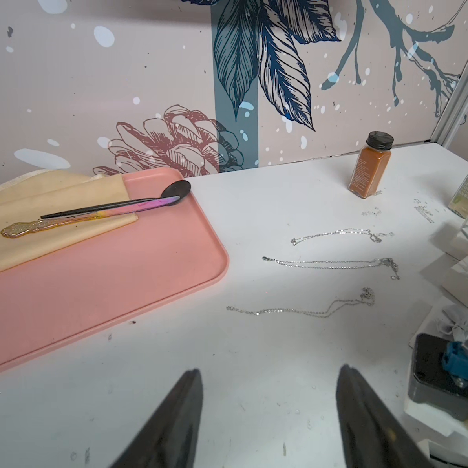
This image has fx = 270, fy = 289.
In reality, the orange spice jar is 4.9 cm wide.
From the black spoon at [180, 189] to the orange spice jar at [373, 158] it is 33.0 cm.
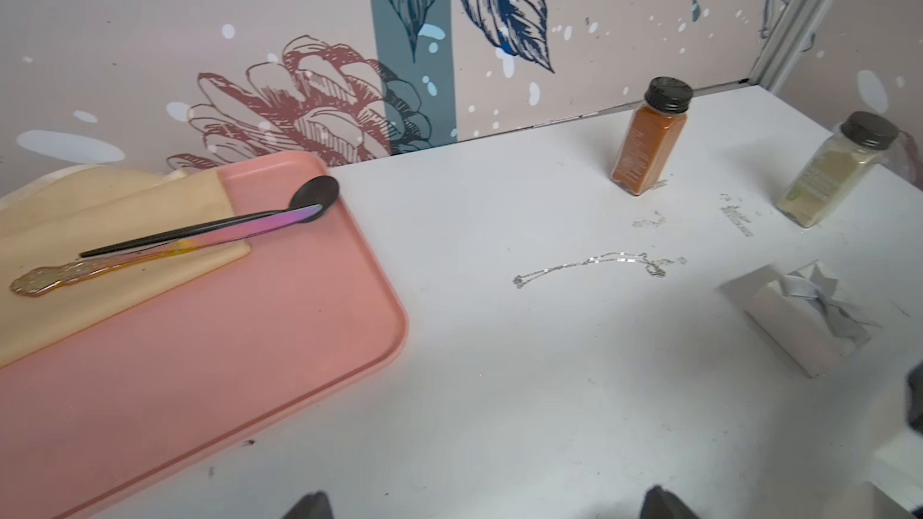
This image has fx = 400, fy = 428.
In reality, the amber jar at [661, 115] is 4.8 cm wide.
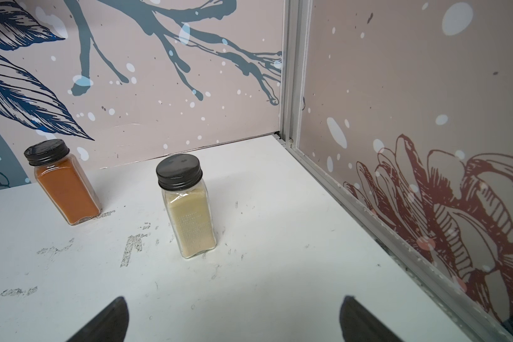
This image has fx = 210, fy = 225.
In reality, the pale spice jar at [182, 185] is 4.1 cm wide.
